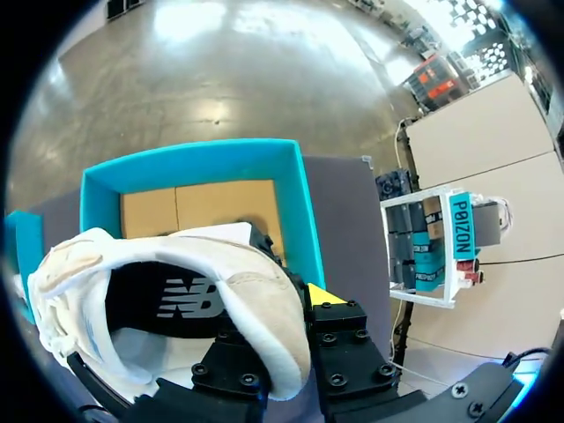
- What depth does the camera see pixel (x=445, y=176) at (meters)?
- 1.4 m
- What depth does the camera see pixel (x=159, y=201) at (meters)?
- 0.3 m
- What depth does the camera see pixel (x=315, y=137) at (meters)?
- 1.4 m
- What depth does the camera see pixel (x=446, y=149) at (meters)?
- 1.3 m
- What depth does the camera see pixel (x=403, y=165) at (meters)?
- 1.9 m
